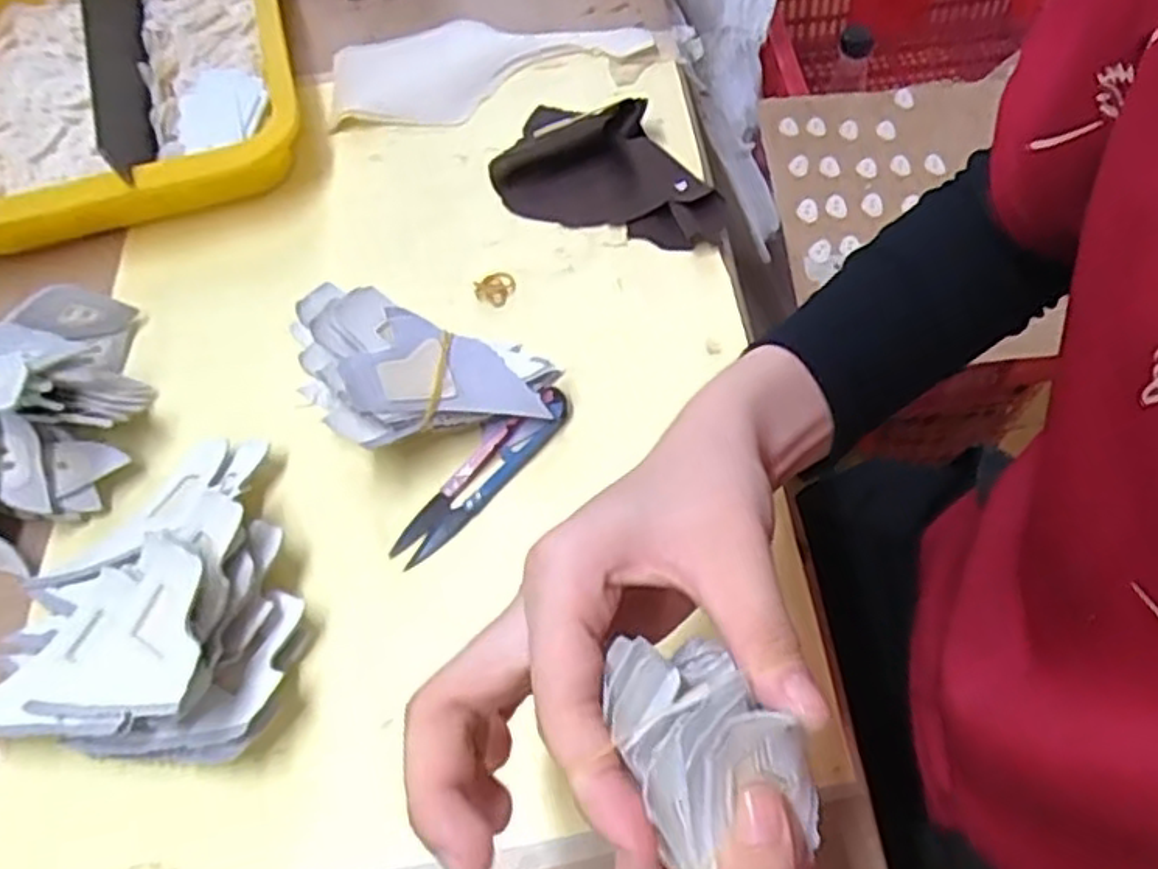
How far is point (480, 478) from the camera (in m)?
0.386
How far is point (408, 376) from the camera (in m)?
0.353
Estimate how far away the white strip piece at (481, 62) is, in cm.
55.8
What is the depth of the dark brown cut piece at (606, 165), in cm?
48.7
